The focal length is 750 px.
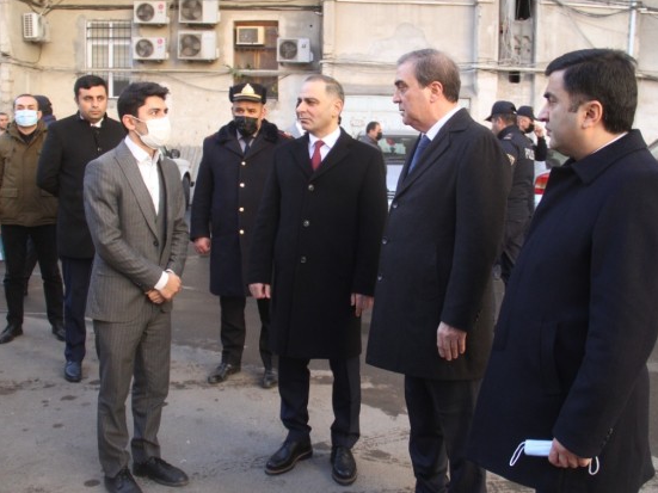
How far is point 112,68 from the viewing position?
20.0m

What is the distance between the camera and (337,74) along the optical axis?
18.7 metres

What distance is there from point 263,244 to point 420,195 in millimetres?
1276

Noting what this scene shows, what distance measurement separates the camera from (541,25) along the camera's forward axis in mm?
18434

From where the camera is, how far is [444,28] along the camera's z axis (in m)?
18.5

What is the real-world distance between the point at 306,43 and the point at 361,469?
16276 mm

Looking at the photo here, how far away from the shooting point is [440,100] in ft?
10.8

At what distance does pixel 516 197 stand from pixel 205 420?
169 inches

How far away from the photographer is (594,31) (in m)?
18.5

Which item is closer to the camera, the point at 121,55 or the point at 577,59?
the point at 577,59

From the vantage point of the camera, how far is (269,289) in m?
4.31

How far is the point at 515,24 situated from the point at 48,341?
1567 centimetres

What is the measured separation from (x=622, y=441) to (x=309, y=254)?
2204mm

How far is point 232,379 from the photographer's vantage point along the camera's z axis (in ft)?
18.3

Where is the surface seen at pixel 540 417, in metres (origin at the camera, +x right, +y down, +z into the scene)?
(0.63, 0.51, 2.20)

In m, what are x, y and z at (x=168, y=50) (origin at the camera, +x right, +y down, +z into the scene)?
(-4.24, -5.19, 19.89)

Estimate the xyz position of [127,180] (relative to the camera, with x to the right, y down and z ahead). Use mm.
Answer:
(-992, -324, 3710)

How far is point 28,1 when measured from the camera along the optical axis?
1951 cm

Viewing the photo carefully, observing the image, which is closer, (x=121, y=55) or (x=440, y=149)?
(x=440, y=149)

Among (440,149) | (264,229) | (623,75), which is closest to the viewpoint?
(623,75)

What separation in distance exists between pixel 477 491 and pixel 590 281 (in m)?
1.51

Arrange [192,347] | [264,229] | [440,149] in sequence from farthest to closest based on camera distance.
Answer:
[192,347], [264,229], [440,149]

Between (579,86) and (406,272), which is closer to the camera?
(579,86)
